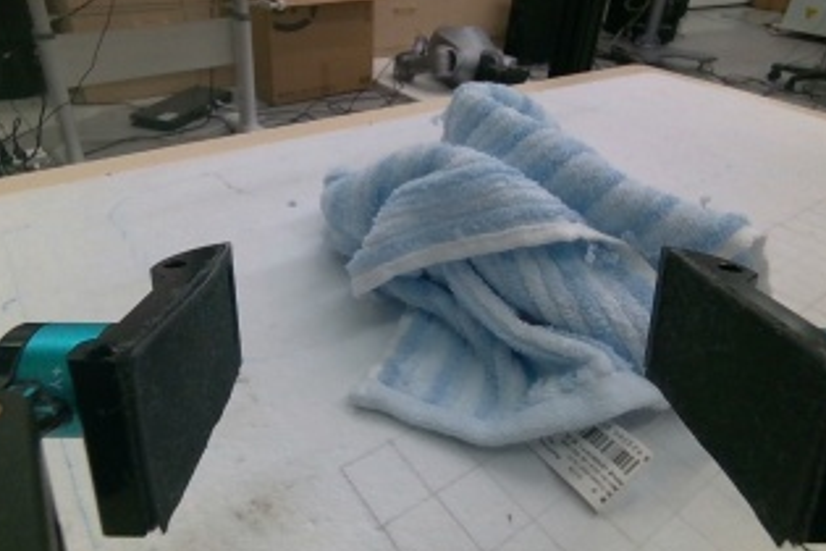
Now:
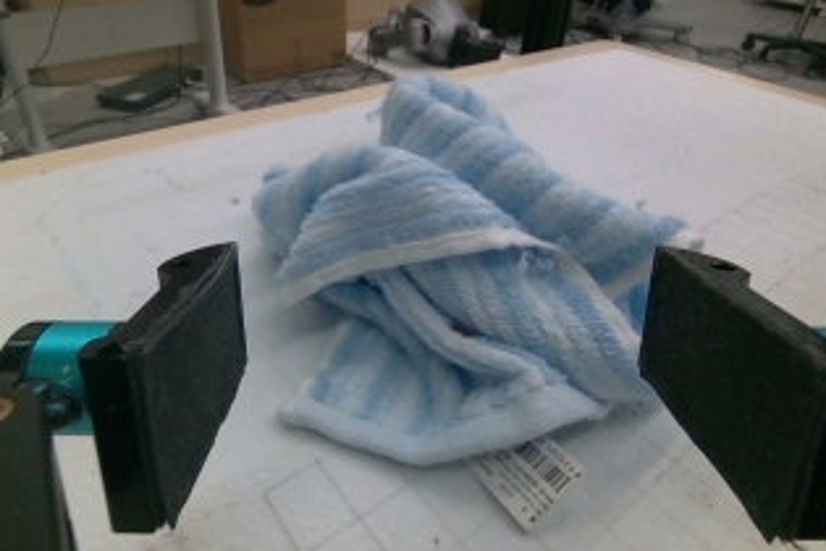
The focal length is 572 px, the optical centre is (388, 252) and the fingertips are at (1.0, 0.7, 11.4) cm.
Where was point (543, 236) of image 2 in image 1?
[607, 231]
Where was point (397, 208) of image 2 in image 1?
[467, 202]
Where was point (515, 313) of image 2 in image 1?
[582, 303]
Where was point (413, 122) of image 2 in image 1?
[478, 124]
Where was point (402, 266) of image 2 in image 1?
[470, 258]
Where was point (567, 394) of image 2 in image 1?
[634, 381]
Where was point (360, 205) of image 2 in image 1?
[432, 199]
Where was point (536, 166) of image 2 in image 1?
[601, 165]
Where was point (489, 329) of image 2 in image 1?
[556, 318]
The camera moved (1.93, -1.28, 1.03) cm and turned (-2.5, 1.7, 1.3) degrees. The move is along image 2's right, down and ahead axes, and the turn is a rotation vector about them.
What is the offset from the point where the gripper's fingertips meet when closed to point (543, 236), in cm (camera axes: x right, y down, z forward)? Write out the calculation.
In image 1: (607, 231)
Lens distortion: small
Corrected for the turn = (607, 231) rotated by (2.5, -1.7, -1.3) degrees = (588, 202)
Parallax in x = 588 − 543 = 45 px
Pixels from centre = 588 − 388 = 200 px
Depth = (focal length × move right − pixels from centre × move ahead) ÷ parallax = (572 × 1.93 − 200 × 1.03) ÷ 45 = (1103.96 − 206) ÷ 45 = 897.96 ÷ 45 = 20.0 cm
Right of the camera = (x − centre x) × depth ÷ focal length = (543 − 388) × 20.0 ÷ 572 = 5.4 cm
Down from the camera = (y − centre y) × depth ÷ focal length = (236 − 252) × 20.0 ÷ 572 = -0.6 cm
Offset = (right, down, depth) − fingertips = (5.4, -0.6, 20.0) − (1.0, 0.7, 11.4) = (4.4, -1.3, 8.6) cm
Between the fingers? no
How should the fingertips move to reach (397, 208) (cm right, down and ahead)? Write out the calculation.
In image 1: (467, 202)
Lens distortion: small
Corrected for the turn = (467, 202) rotated by (2.5, -1.7, -1.3) degrees = (449, 175)
Parallax in x = 449 − 397 = 52 px
Pixels from centre = 449 − 388 = 61 px
Depth = (focal length × move right − pixels from centre × move ahead) ÷ parallax = (572 × 1.93 − 61 × 1.03) ÷ 52 = (1103.96 − 62.83) ÷ 52 = 1041.13 ÷ 52 = 20.0 cm
Right of the camera = (x − centre x) × depth ÷ focal length = (397 − 388) × 20.0 ÷ 572 = 0.3 cm
Down from the camera = (y − centre y) × depth ÷ focal length = (208 − 252) × 20.0 ÷ 572 = -1.5 cm
Offset = (right, down, depth) − fingertips = (0.3, -1.5, 20.0) − (1.0, 0.7, 11.4) = (-0.7, -2.2, 8.6) cm
Between the fingers? no
